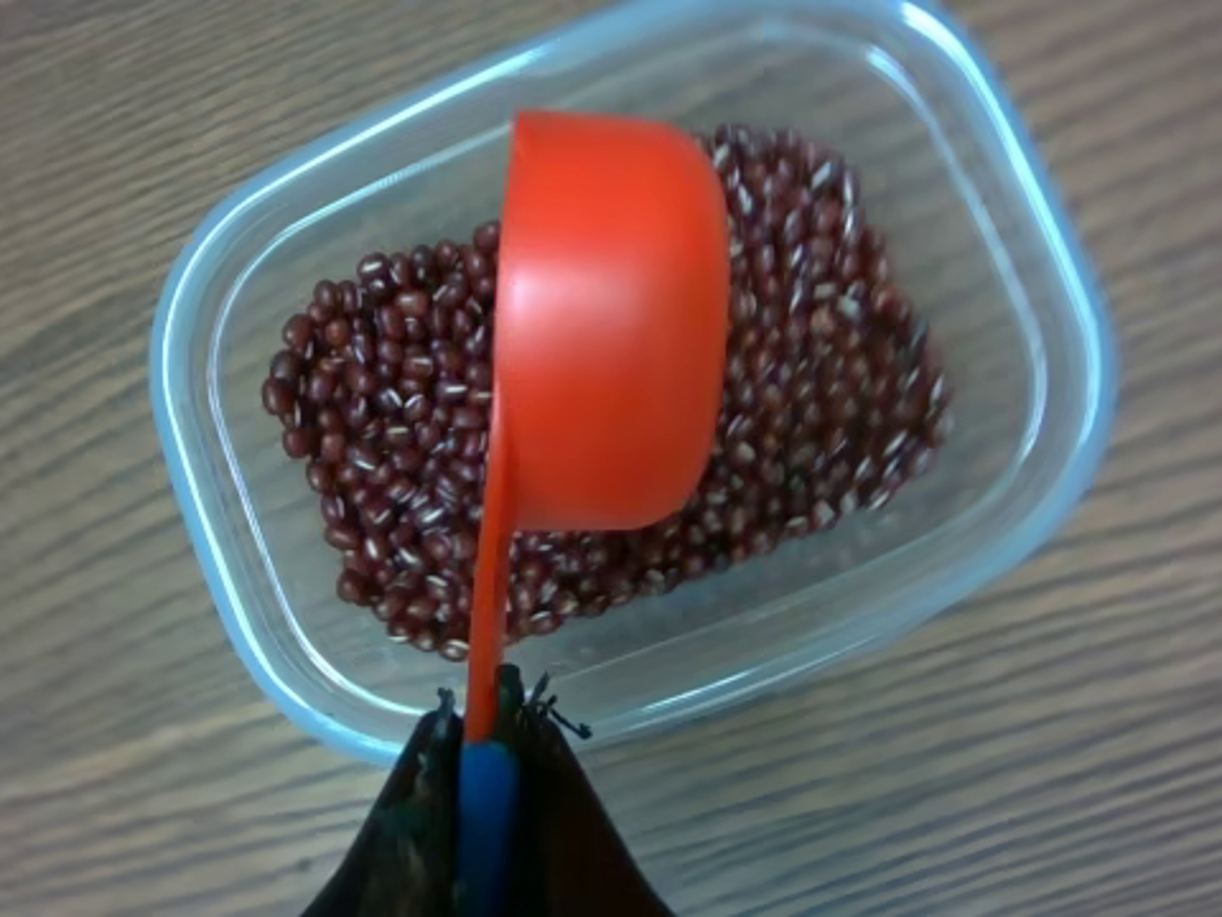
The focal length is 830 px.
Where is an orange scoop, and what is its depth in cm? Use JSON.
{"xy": [612, 258], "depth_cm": 9.9}
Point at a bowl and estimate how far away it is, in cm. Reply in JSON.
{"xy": [296, 233], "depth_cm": 15.6}
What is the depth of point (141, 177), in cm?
23.5
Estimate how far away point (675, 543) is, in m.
0.19
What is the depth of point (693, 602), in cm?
21.0
